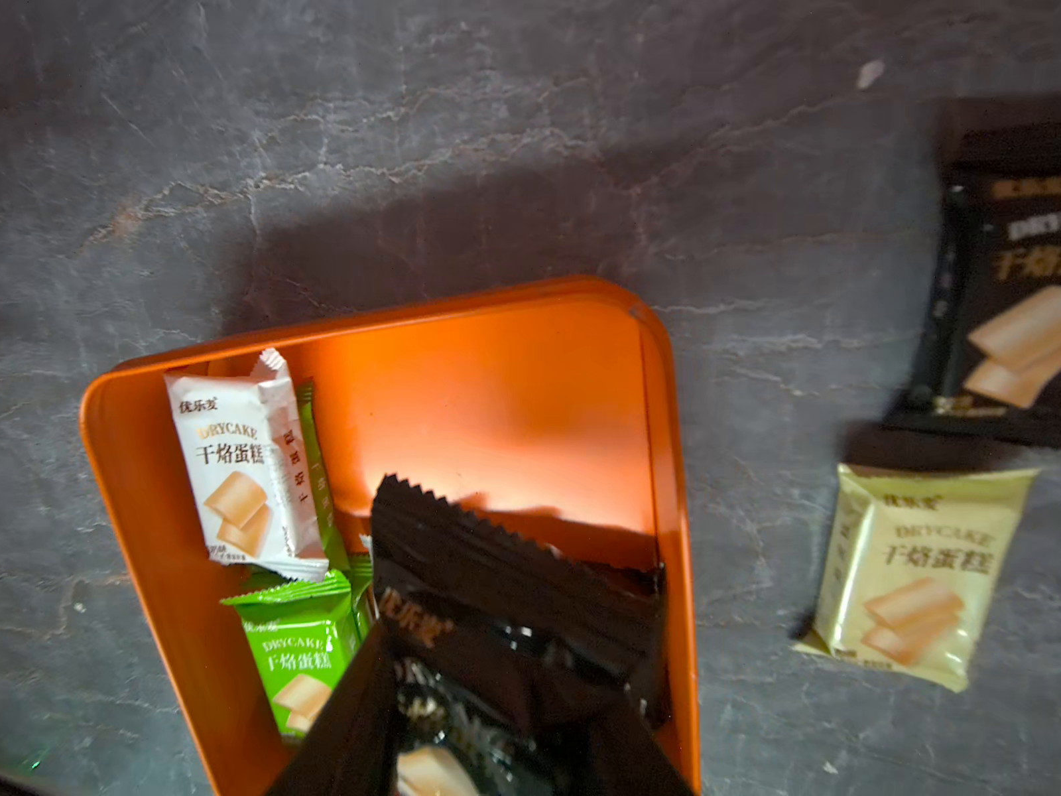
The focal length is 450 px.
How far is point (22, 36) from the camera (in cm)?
18.4
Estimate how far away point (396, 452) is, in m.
0.19
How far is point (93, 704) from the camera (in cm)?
28.6
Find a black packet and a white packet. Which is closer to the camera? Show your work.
Black packet: at (535, 725), depth ≈ 6.4 cm
White packet: at (239, 432), depth ≈ 16.9 cm
Compare the depths: 6.4 < 16.9
Closer: black packet
